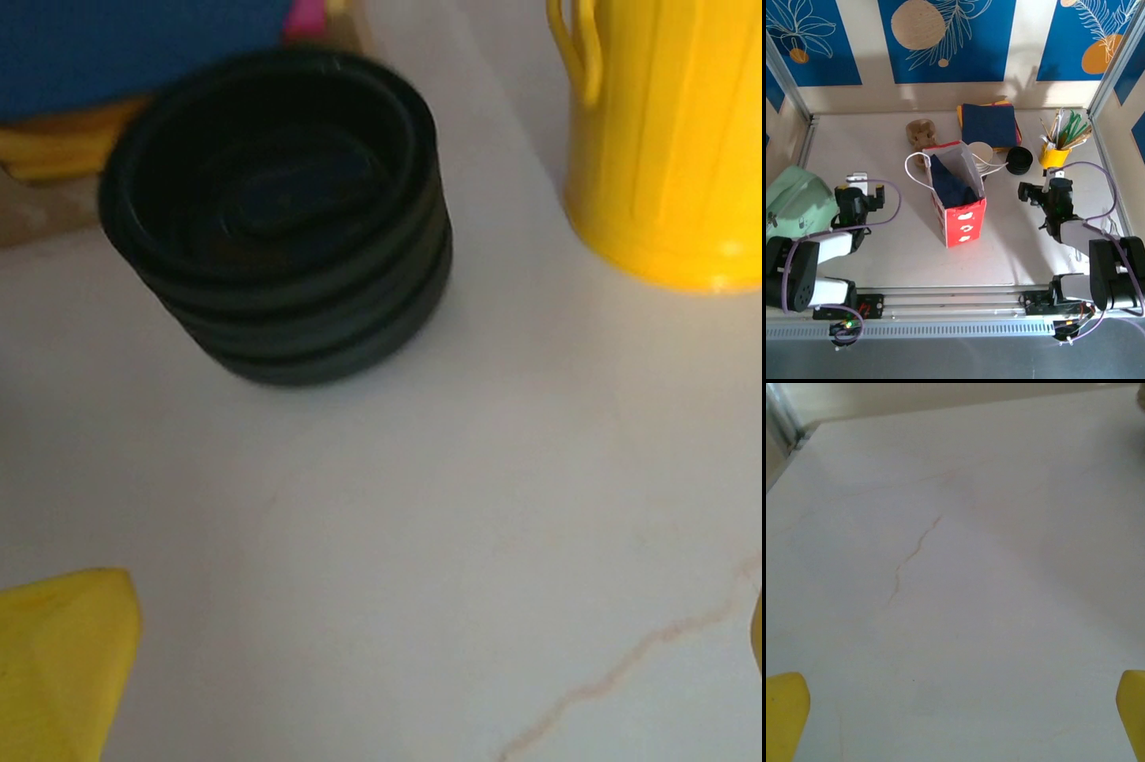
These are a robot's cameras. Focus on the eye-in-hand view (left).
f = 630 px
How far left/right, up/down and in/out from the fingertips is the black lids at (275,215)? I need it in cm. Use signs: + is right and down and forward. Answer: -4.8, -3.5, 10.8
